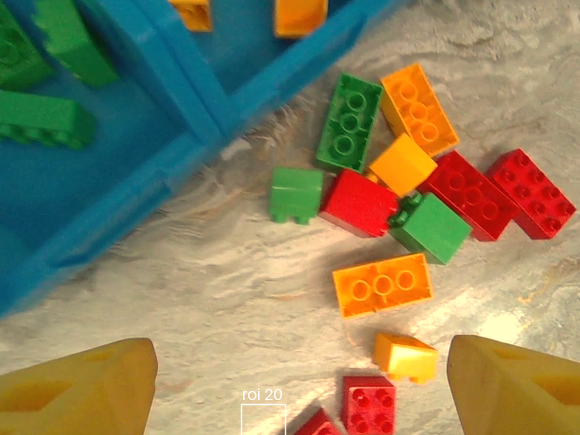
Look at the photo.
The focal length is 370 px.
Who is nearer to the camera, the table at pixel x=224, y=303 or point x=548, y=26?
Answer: table at pixel x=224, y=303
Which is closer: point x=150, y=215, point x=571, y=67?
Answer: point x=150, y=215
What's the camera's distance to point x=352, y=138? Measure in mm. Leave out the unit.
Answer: 258
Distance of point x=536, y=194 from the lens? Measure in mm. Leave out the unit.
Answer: 265
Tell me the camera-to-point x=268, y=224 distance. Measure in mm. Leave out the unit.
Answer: 262
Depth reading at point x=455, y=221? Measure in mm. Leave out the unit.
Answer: 244
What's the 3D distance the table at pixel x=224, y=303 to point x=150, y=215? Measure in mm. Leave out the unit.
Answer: 78
